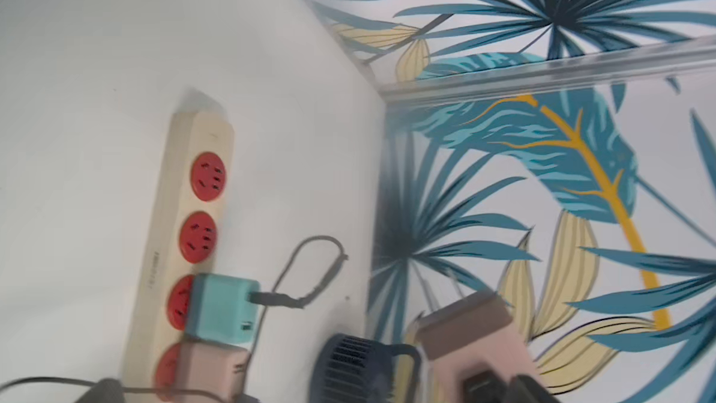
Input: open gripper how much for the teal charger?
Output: 5.0 cm
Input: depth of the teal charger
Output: 28.2 cm
